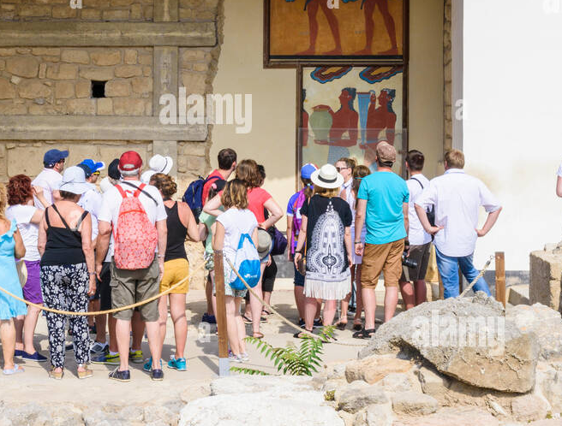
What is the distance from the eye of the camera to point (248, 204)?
25.6 ft

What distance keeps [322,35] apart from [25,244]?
5066 millimetres

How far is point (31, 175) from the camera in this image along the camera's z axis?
36.2 ft

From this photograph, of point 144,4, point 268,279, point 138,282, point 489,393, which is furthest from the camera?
point 144,4

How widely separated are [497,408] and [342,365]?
103 centimetres

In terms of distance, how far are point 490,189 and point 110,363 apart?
4046 millimetres

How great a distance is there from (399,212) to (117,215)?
7.75 feet

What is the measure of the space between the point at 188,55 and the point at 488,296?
5.55 m

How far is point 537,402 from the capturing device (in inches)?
219

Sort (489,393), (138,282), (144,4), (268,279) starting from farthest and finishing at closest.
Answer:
(144,4) → (268,279) → (138,282) → (489,393)

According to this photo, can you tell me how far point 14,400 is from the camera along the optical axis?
607 cm

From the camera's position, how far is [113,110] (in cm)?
1098

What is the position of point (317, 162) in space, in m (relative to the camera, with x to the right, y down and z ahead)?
(0.40, -0.56, 11.27)

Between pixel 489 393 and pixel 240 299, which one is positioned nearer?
pixel 489 393

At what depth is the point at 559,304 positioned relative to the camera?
8.04m

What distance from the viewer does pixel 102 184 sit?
25.8ft

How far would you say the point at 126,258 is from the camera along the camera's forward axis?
6724 mm

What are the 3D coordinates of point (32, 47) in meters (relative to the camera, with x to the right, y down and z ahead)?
(-2.70, -1.80, 10.93)

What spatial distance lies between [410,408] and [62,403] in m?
1.94

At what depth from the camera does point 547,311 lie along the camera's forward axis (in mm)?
6904

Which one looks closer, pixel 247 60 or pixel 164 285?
pixel 164 285

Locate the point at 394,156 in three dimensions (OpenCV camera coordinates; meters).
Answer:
(0.87, -0.44, 8.01)

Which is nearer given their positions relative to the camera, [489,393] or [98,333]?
[489,393]
